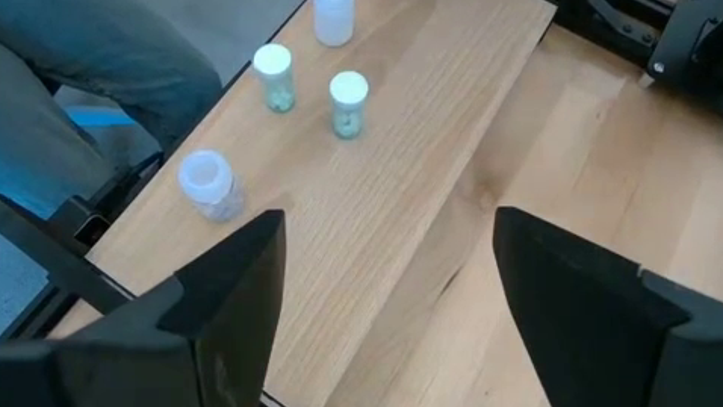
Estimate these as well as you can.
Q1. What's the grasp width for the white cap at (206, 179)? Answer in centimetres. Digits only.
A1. 3.5

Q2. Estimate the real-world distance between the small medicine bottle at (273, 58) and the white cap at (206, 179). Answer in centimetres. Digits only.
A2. 9.8

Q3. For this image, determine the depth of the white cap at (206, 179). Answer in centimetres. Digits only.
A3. 30.7

